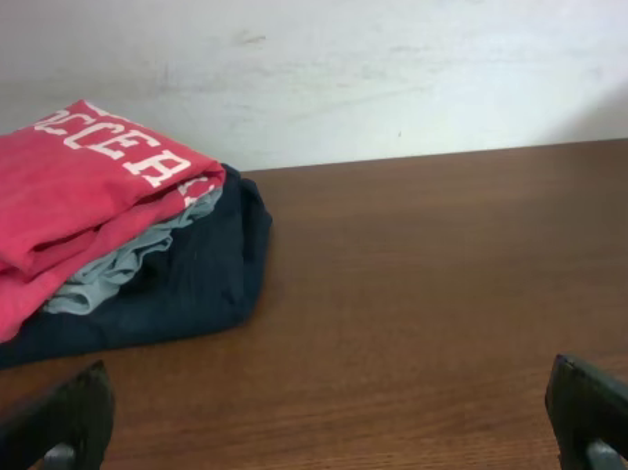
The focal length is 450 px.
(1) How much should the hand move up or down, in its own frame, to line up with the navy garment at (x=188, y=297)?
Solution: 5.0 inches down.
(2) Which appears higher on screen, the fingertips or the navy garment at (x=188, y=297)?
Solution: The navy garment at (x=188, y=297).
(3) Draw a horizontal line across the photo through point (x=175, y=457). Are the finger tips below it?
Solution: No.
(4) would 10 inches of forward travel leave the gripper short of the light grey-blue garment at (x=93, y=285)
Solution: No.
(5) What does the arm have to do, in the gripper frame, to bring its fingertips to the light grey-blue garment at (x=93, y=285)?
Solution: 6.7 inches to the left / 4.3 inches down / 7.6 inches forward.
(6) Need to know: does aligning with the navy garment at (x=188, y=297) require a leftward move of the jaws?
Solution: Yes.
